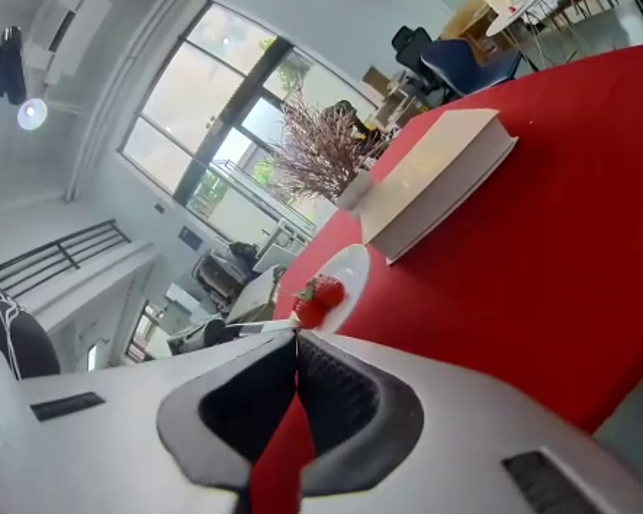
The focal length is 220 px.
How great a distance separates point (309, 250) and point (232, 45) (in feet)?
13.79

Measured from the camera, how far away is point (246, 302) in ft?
9.66

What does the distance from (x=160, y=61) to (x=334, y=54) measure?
122.19 inches

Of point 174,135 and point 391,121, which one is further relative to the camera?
point 174,135

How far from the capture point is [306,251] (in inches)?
28.41

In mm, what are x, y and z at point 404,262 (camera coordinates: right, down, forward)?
(105, 8, 273)

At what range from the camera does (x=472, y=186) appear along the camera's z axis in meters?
0.22

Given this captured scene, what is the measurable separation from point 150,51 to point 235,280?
4445 millimetres

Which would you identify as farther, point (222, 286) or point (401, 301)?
point (222, 286)

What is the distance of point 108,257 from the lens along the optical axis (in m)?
2.68

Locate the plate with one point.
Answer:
(351, 275)

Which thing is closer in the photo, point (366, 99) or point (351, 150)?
point (351, 150)

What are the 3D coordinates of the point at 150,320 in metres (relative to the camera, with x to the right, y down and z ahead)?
(-3.735, 1.526, 4.009)

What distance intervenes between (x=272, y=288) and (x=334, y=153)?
8.510ft

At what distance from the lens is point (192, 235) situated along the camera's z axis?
3.54 m

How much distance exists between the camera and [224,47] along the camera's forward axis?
248.6 centimetres

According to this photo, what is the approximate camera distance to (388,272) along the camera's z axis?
28.9cm

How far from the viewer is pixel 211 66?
8.530 feet
